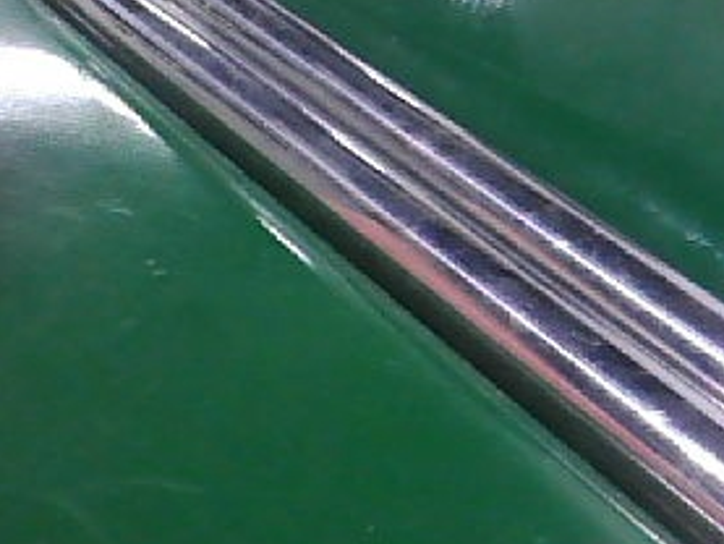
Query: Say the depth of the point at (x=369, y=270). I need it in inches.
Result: approx. 15.2 inches
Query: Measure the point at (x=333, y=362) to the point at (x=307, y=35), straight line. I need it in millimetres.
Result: approx. 204 millimetres
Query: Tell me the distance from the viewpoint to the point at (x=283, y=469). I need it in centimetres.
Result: approx. 30.8 centimetres
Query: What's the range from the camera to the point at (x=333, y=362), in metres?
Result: approx. 0.341 metres
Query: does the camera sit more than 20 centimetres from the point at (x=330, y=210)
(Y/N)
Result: Y
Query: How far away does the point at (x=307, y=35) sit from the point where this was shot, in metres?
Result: approx. 0.509 metres
